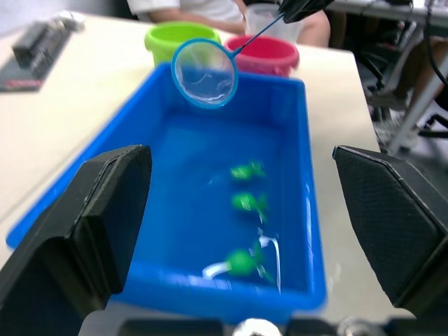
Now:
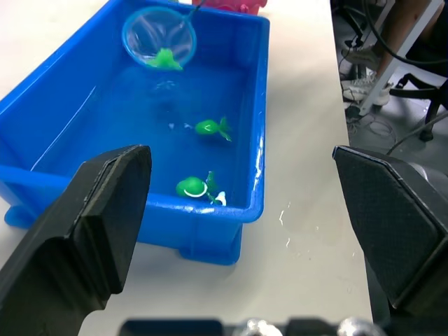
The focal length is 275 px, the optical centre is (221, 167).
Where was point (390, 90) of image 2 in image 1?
[420, 132]
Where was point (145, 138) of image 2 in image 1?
[189, 201]
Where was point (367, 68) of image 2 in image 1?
[392, 110]
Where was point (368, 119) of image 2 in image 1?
hidden
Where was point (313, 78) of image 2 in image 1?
[347, 132]
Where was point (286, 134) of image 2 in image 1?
[327, 191]
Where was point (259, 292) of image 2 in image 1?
out of view
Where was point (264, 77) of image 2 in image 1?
[307, 141]
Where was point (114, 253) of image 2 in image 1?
on the gripper
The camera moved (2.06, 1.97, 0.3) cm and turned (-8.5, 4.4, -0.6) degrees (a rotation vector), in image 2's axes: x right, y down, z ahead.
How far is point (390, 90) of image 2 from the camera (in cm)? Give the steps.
In image 1: (420, 132)
Lens distortion: too large to triangulate
Estimated depth ≈ 135.9 cm
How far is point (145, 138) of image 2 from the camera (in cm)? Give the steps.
In image 1: (189, 201)
Lens distortion: small
Corrected for the turn = (189, 201) rotated by (8.5, -4.4, 0.6) degrees = (167, 160)
Parallax in x = 167 - 145 = 22 px
Pixels from centre = 167 - 221 = -54 px
Depth = (focal length · move right - pixels from centre · move ahead) / parallax = (275 · 2.06 - (-54) · 0.3) / 22 = (566.5 - (-16.2)) / 22 = 582.7 / 22 = 26.5 cm
